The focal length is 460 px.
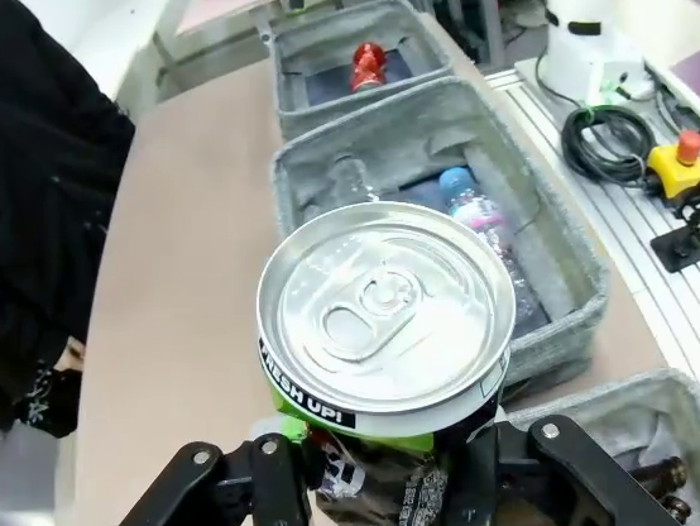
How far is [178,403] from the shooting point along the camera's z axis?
42.5 centimetres

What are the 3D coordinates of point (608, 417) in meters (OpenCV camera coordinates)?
(0.180, 0.108, 0.273)

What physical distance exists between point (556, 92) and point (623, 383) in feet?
2.005

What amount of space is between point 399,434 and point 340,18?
2.366 feet

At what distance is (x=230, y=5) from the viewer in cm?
147.6

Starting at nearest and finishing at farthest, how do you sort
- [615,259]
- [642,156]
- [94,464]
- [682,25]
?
[94,464]
[615,259]
[642,156]
[682,25]

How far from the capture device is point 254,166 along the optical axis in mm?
612

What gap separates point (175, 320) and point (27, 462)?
1613 millimetres

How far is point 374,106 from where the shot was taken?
0.444 meters

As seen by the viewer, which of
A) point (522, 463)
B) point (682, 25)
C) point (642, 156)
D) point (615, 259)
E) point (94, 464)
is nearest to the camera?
point (522, 463)

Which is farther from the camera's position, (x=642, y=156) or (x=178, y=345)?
(x=642, y=156)

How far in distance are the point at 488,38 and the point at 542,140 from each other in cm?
127.2

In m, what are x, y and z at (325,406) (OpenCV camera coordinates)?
(-0.005, 0.031, 0.095)

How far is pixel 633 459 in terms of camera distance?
272 millimetres

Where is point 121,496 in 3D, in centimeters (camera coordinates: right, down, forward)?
(-22.8, 23.3, 37.8)

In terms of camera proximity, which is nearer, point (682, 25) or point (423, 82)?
point (423, 82)

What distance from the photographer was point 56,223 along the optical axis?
66.2cm

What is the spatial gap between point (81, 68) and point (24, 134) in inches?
8.66

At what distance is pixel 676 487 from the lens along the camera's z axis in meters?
0.227

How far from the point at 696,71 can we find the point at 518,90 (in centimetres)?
36.0

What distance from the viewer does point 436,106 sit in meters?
0.455

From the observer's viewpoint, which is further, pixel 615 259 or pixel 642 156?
pixel 642 156

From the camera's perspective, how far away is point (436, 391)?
9.2 cm
